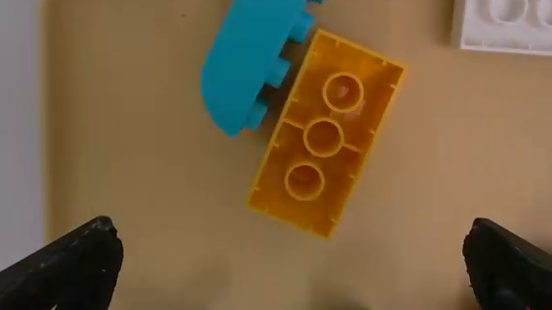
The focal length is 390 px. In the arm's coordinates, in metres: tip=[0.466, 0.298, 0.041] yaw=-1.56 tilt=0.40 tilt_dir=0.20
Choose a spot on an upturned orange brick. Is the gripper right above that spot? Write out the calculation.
Upturned orange brick: pixel (325, 136)
Where the gripper would land: (298, 194)
Offset right in the image ≈ 0.009 m
Offset up in the image ≈ 0.020 m
Image right, in the arm's axes = (cos(yaw), sin(yaw)) = (cos(-1.56), sin(-1.56)) = (0.011, -1.000)
Image up, in the arm's axes = (-sin(yaw), cos(yaw)) = (1.000, 0.011)
Move = offset right × image right + offset up × image up = 0.009 × (0.011, -1.000) + 0.020 × (1.000, 0.011) = (0.020, -0.009) m
Target = tip + move = (0.466, 0.298) + (0.020, -0.009) = (0.486, 0.289) m
Length of the move = √(0.020² + (-0.009)²) = 0.022 m
Lined up (within 0.02 m)? 0.022 ≥ 0.02, so no
